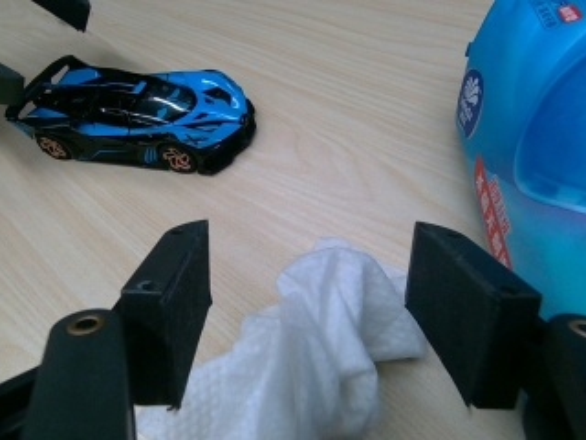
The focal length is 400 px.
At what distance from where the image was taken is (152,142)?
0.713 feet

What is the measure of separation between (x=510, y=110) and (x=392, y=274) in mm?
77

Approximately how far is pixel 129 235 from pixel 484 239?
0.561ft

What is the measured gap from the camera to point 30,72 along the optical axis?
1.080 feet

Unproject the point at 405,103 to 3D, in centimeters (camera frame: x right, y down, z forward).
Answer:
(6.7, -7.0, 24.2)

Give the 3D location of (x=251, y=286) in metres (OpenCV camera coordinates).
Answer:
(-0.019, 0.030, 0.177)

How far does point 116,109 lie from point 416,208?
0.18 metres

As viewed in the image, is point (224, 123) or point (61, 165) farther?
point (61, 165)

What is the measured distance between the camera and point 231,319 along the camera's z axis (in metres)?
0.17

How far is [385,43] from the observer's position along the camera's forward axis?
0.29 m

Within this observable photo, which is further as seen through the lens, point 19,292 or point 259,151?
point 259,151

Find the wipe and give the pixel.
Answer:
(323, 338)

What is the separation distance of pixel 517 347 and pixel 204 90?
215 millimetres

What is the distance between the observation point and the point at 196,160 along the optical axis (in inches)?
8.55

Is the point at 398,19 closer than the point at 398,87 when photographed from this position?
No

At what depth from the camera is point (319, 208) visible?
0.20 meters

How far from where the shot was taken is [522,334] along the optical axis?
0.230 feet

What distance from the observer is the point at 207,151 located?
21.4 cm
